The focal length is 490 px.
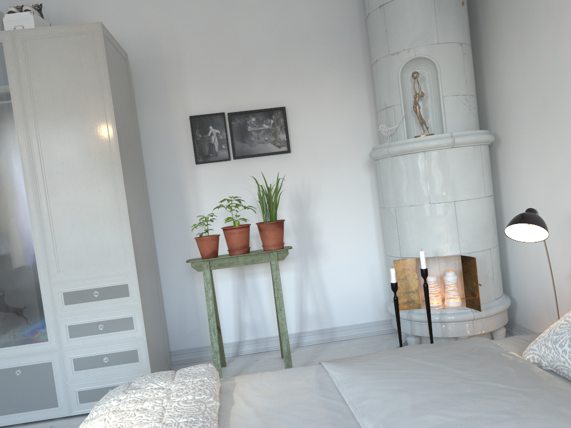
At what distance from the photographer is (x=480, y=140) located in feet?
9.47

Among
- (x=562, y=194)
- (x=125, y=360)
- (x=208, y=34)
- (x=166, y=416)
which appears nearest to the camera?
(x=166, y=416)

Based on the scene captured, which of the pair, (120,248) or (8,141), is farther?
(8,141)

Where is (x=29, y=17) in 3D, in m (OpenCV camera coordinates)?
(-1.47, -1.18, 2.84)

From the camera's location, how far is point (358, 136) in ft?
11.9

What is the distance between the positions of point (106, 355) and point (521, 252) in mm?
2554

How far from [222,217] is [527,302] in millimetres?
2089

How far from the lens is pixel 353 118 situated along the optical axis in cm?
361

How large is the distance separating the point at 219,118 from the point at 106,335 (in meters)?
1.65

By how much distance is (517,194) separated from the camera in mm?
3027

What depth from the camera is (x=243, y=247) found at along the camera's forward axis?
10.1 feet

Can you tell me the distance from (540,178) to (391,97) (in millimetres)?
976

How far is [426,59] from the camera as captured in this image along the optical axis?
294 centimetres

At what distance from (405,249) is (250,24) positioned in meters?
1.92

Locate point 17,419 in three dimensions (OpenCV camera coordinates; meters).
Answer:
(-1.51, 1.11, 2.78)

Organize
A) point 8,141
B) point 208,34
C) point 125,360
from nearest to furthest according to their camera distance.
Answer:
1. point 125,360
2. point 208,34
3. point 8,141

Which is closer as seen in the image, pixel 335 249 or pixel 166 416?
pixel 166 416

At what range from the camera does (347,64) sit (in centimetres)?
358

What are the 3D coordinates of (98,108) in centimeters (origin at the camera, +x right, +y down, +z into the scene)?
(-104, -64, 274)

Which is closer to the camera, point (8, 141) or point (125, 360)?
point (125, 360)

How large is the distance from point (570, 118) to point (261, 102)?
196cm

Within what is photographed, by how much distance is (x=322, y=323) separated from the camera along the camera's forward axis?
144 inches

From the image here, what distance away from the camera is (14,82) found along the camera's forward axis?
8.85 feet
